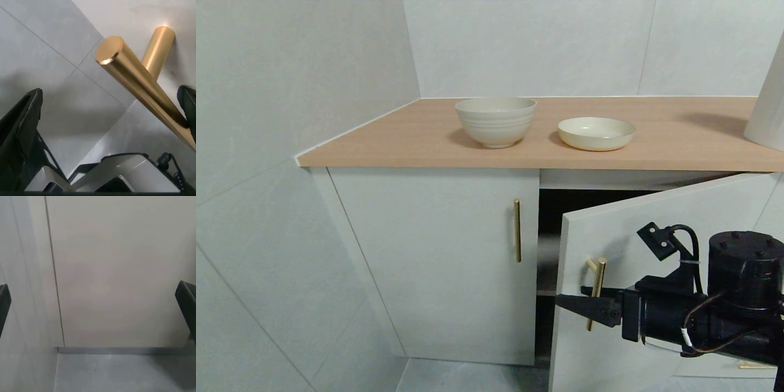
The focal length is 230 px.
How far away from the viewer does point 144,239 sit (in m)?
0.503

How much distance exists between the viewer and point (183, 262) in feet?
1.793

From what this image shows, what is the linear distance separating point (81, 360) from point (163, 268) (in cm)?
42.3

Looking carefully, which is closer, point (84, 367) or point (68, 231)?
point (68, 231)

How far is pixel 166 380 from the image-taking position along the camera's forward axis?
2.479 feet

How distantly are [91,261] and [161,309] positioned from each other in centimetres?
24.8

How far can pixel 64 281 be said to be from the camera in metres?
0.565

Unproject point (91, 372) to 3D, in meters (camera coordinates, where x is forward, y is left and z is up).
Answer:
(0.750, 0.022, -0.262)

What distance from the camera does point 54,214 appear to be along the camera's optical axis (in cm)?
46.6

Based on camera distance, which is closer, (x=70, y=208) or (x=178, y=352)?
(x=70, y=208)

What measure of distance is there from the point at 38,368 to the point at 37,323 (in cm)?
10.2

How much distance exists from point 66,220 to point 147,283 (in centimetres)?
25.1

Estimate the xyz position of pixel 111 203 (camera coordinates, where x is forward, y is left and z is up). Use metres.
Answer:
(0.451, -0.026, 0.177)

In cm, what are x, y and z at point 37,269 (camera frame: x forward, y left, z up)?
(51.0, 13.8, 5.5)

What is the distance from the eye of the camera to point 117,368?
767mm

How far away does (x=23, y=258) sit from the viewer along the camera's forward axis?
395 mm

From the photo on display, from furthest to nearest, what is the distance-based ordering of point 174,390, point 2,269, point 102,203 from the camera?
point 174,390 > point 102,203 > point 2,269

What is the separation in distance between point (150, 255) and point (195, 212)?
0.120m

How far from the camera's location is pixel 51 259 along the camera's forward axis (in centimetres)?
53.2

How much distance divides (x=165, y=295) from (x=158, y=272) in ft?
0.259

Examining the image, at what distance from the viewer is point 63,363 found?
760mm

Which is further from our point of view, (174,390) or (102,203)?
(174,390)

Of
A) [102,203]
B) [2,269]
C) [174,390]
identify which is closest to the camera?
[2,269]
